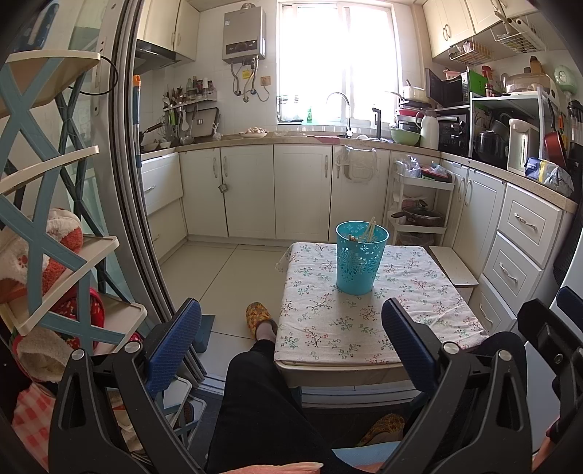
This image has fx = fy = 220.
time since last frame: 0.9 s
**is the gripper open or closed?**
it looks open

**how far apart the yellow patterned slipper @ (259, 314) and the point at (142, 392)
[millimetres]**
924

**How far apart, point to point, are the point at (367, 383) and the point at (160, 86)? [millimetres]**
2444

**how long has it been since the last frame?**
0.9 s

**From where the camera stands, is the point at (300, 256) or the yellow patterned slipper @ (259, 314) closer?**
point at (300, 256)

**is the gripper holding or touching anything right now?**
no, it doesn't look like it's holding anything.

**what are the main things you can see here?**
kitchen cabinets, window, water heater, patterned table, shelves, slippers, gripper fingers

